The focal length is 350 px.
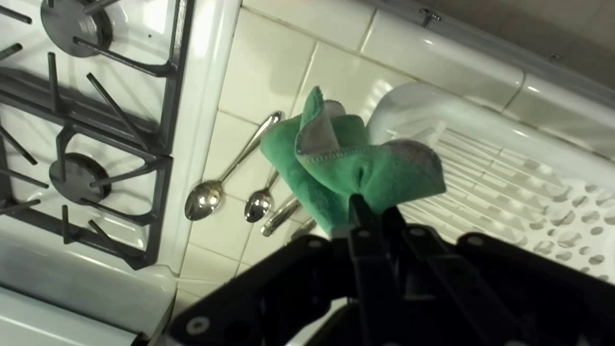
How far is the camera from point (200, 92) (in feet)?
1.307

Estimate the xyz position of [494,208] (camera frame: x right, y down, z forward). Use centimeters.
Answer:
(20.6, 3.7, 39.4)

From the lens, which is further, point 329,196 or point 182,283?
point 182,283

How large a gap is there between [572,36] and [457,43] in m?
1.091

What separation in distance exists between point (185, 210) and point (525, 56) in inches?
28.86

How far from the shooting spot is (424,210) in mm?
407

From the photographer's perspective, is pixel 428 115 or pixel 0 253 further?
pixel 0 253

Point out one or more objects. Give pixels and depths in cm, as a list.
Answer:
- folded towel (389, 173): 16.8 cm

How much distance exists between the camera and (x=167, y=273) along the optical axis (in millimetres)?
571

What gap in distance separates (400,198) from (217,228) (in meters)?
0.379

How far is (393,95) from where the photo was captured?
0.826 ft

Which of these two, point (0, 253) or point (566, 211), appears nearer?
point (566, 211)

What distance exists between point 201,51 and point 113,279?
44.7cm

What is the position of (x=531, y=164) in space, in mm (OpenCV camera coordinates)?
(234, -11, 372)

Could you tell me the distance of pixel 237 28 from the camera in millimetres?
352

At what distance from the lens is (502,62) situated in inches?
13.33

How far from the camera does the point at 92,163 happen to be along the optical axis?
500 millimetres

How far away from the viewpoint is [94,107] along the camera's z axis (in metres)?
0.454
